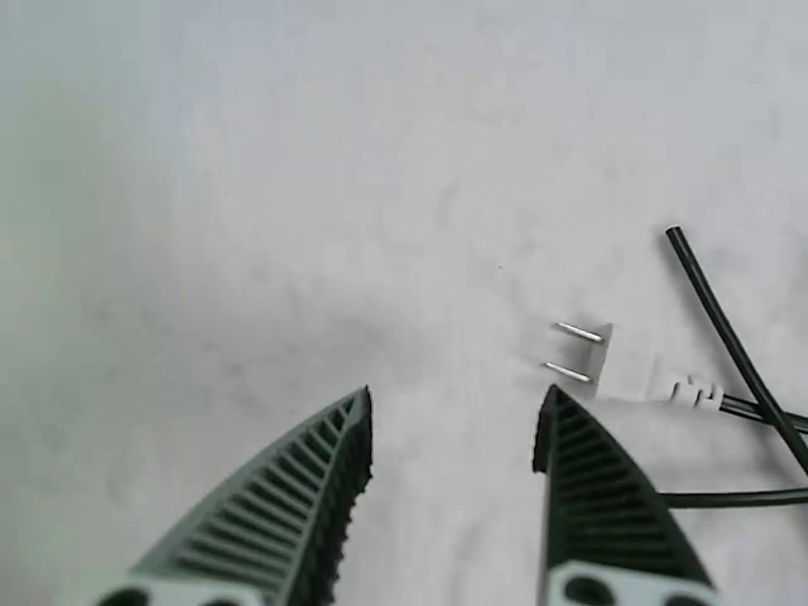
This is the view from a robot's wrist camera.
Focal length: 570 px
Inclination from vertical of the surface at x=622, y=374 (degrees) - 79 deg
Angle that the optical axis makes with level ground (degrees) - 80 deg
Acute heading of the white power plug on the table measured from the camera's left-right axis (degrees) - 19 deg
